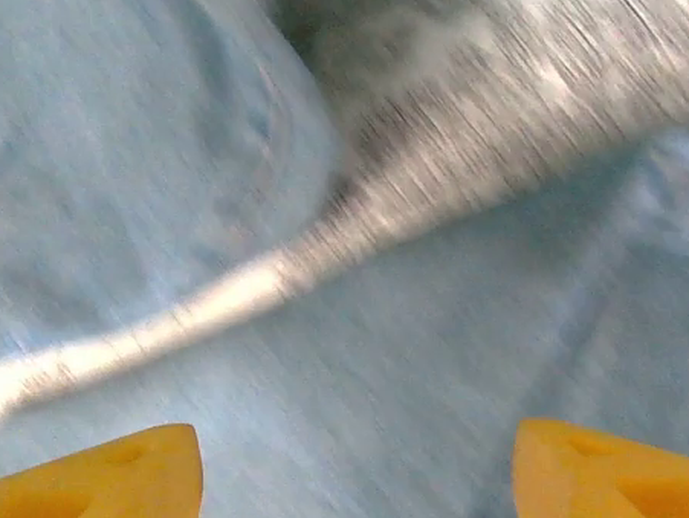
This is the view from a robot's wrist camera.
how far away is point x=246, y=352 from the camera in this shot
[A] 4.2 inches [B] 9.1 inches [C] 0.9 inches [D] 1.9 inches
[B] 9.1 inches
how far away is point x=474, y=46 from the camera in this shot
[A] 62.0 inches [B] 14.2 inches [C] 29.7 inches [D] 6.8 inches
[D] 6.8 inches
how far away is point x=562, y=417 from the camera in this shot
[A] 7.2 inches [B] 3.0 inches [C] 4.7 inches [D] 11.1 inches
[A] 7.2 inches
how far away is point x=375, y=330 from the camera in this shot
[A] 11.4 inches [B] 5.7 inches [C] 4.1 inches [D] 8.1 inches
[D] 8.1 inches
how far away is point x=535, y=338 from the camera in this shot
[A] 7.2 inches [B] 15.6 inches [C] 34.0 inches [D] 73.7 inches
[A] 7.2 inches
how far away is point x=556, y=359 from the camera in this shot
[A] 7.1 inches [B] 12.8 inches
[A] 7.1 inches
